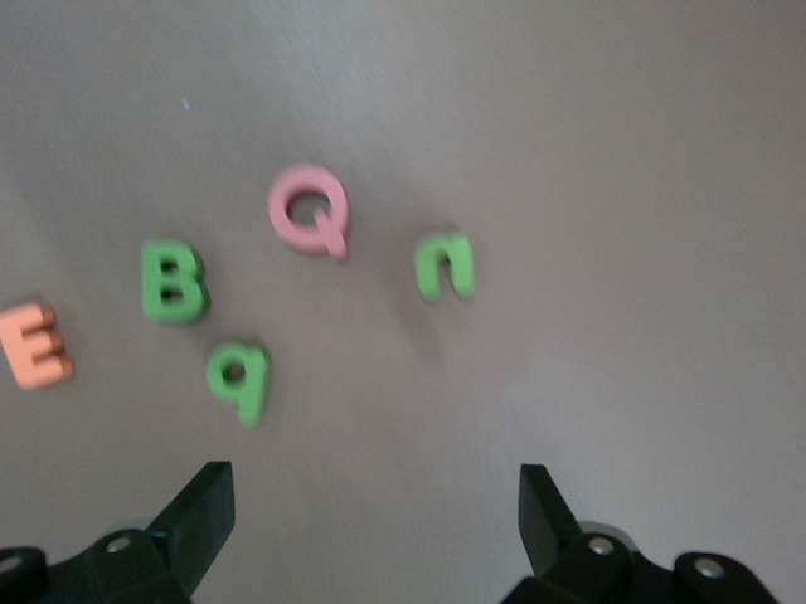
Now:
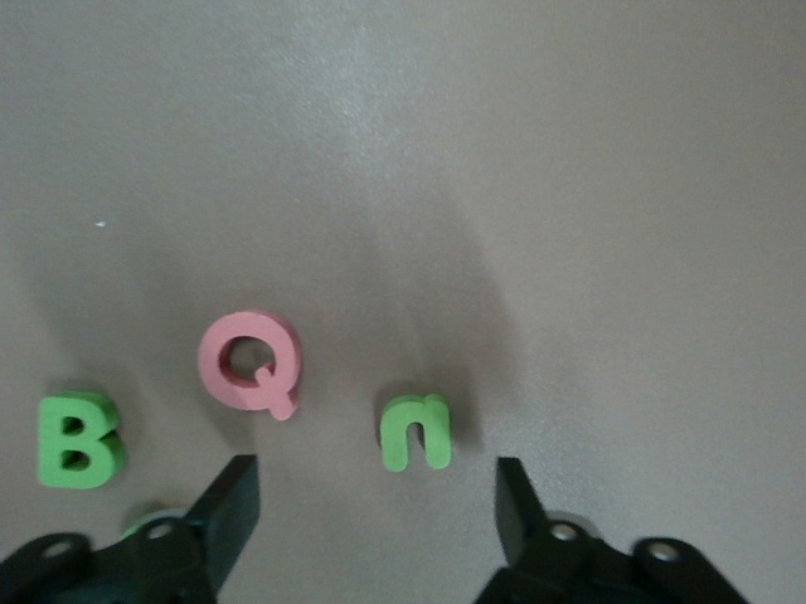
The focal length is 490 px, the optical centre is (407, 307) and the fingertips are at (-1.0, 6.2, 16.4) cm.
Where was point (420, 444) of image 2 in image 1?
[447, 276]
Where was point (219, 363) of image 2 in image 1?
[286, 207]
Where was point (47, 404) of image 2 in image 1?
[148, 246]
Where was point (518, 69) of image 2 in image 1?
out of view
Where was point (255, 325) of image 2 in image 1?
[314, 176]
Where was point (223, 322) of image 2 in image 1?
[288, 174]
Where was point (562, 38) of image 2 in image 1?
out of view
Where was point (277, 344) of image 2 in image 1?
[332, 190]
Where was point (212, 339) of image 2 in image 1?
[280, 187]
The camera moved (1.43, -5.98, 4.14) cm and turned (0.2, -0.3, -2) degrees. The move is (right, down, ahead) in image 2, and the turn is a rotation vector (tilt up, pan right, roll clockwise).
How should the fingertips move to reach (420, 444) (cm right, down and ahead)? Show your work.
Same point in image 1: (447, 276)
Lens distortion: small
With the camera's turn undone = (447, 276) rotated by (-0.2, 0.3, 2) degrees = (451, 279)
Parallax in y = 279 - 444 = -165 px
Pixels from centre = 279 - 307 = -28 px
Depth = (focal length × move down - pixels from centre × move ahead) / parallax = (490 × (-5.98) - (-28) × 4.14) / (-165) = (-2930.2 - (-115.92)) / (-165) = -2814.28 / (-165) = 17.1 cm
Right of the camera = (x - centre x) × depth / focal length = (420 - 407) × 17.1 / 490 = 0.5 cm
Down from the camera = (y - centre y) × depth / focal length = (444 - 307) × 17.1 / 490 = 4.8 cm
From the fingertips = (right, down, depth) - fingertips = (0.5, 4.8, 17.1) - (-1.0, 6.2, 16.4) = (1.5, -1.4, 0.7) cm
Between the fingers? maybe
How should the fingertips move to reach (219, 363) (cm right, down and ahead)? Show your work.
Same point in image 1: (286, 207)
Lens distortion: small
With the camera's turn undone = (286, 207) rotated by (-0.2, 0.3, 2) degrees = (292, 205)
Parallax in y = 205 - 363 = -158 px
Pixels from centre = 205 - 307 = -102 px
Depth = (focal length × move down - pixels from centre × move ahead) / parallax = (490 × (-5.98) - (-102) × 4.14) / (-158) = (-2930.2 - (-422.28)) / (-158) = -2507.92 / (-158) = 15.9 cm
Right of the camera = (x - centre x) × depth / focal length = (219 - 407) × 15.9 / 490 = -6.1 cm
Down from the camera = (y - centre y) × depth / focal length = (363 - 307) × 15.9 / 490 = 1.8 cm
From the fingertips = (right, down, depth) - fingertips = (-6.1, 1.8, 15.9) - (-1.0, 6.2, 16.4) = (-5.1, -4.4, -0.5) cm
Between the fingers? no
